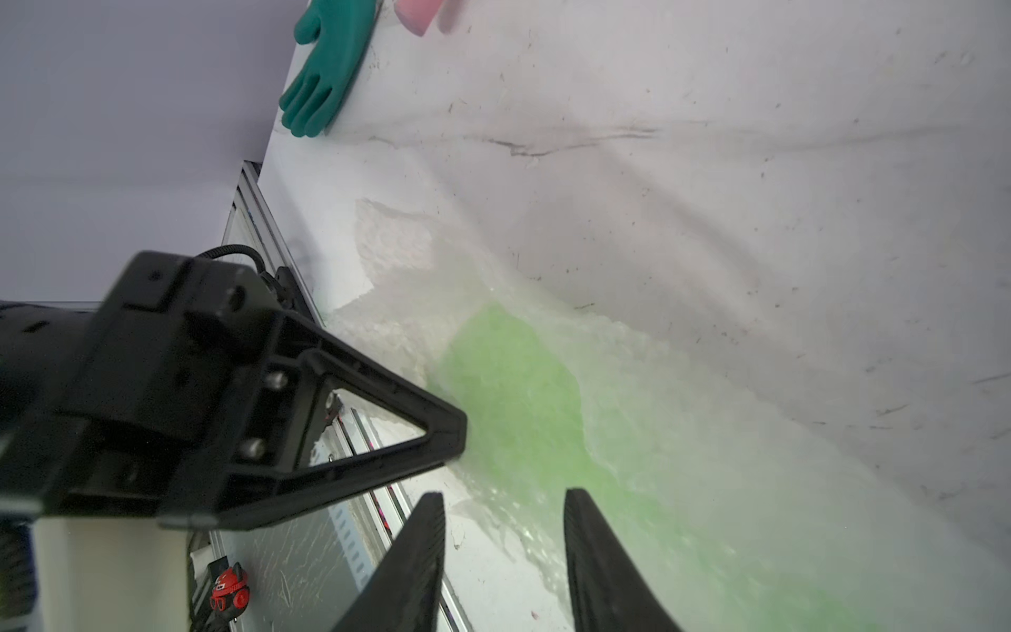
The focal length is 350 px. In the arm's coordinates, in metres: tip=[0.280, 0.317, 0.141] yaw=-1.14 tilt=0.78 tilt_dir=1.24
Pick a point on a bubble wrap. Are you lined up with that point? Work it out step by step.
Bubble wrap: at (656, 394)
Where the gripper would land if lowered straight down: (632, 418)
Gap right in the image ≈ 0.012 m
Gap up in the image ≈ 0.014 m
Image right, in the arm's axes = (cos(yaw), sin(yaw)) = (cos(-1.14), sin(-1.14)) = (0.418, -0.909)
Image up, in the arm's axes = (-sin(yaw), cos(yaw)) = (0.909, 0.418)
Move = gap right · image right + gap up · image up = 0.012 · (0.418, -0.909) + 0.014 · (0.909, 0.418) = (0.018, -0.005) m
Target = tip + move = (0.280, 0.317) + (0.018, -0.005) = (0.298, 0.312) m
Length of the move = √(0.018² + (-0.005)²) = 0.019 m
Lined up (within 0.02 m)? 0.019 < 0.02, so yes
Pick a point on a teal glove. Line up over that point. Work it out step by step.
Teal glove: at (323, 71)
Where the gripper would land if lowered straight down: (632, 418)
Gap right in the image ≈ -0.298 m
Gap up in the image ≈ 0.286 m
Image right, in the arm's axes = (cos(yaw), sin(yaw)) = (cos(-1.14), sin(-1.14)) = (0.418, -0.909)
Image up, in the arm's axes = (-sin(yaw), cos(yaw)) = (0.909, 0.418)
Move = gap right · image right + gap up · image up = -0.298 · (0.418, -0.909) + 0.286 · (0.909, 0.418) = (0.135, 0.390) m
Target = tip + move = (0.280, 0.317) + (0.135, 0.390) = (0.415, 0.707) m
Length of the move = √(0.135² + 0.390²) = 0.413 m
Lined up before the move (within 0.02 m)? 0.413 ≥ 0.02, so no
